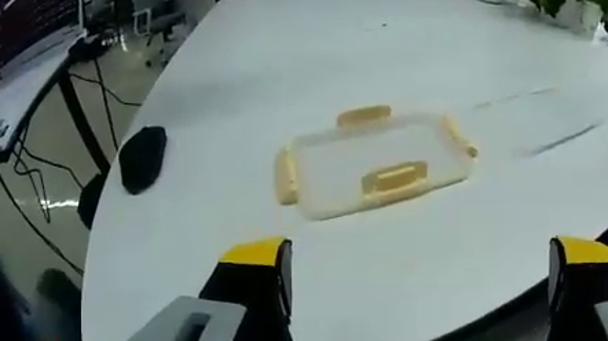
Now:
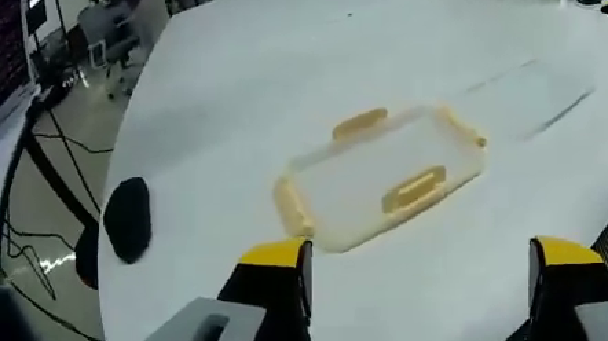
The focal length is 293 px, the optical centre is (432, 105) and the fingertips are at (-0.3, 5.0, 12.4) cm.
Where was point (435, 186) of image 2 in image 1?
[416, 179]
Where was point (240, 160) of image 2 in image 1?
[252, 130]
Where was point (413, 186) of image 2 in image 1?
[392, 174]
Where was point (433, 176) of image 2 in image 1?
[414, 170]
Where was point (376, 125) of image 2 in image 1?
[379, 121]
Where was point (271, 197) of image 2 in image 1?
[271, 163]
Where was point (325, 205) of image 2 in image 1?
[315, 178]
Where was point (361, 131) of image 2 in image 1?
[364, 123]
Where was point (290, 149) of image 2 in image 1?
[298, 127]
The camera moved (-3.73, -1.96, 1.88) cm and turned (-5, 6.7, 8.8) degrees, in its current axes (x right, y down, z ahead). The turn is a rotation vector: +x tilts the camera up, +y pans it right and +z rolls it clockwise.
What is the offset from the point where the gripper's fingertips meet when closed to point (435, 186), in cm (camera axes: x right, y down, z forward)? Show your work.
Same point in image 1: (416, 179)
Lens distortion: small
Without the rotation = (416, 179) rotated by (5, -6.7, -8.8) degrees = (392, 157)
Shift in x = 392 - 435 = -43 px
Pixels from centre = 392 - 432 = -40 px
Depth = (focal length · move right - pixels from centre · move ahead) / shift = (293 · (-3.73) - (-40) · 1.88) / (-43) = (-1092.89 - (-75.2)) / (-43) = -1017.69 / (-43) = 23.7 cm
Right of the camera = (x - centre x) · depth / focal length = (435 - 432) · 23.7 / 293 = 0.2 cm
Down from the camera = (y - centre y) · depth / focal length = (186 - 105) · 23.7 / 293 = 6.6 cm
Offset = (right, down, depth) - fingertips = (0.2, 6.6, 23.7) - (-0.3, 5.0, 12.4) = (0.5, 1.6, 11.3) cm
Is that point where the fingertips would close? no
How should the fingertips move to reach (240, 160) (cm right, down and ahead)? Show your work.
Same point in image 1: (252, 130)
Lens distortion: too large to triangulate
Estimated depth ≈ 26.0 cm
Right of the camera ≈ -20.7 cm
Down from the camera ≈ 5.8 cm
Offset = (right, down, depth) - fingertips = (-20.7, 5.8, 26.0) - (-0.3, 5.0, 12.4) = (-20.4, 0.8, 13.6) cm
Is that point where the fingertips would close? no
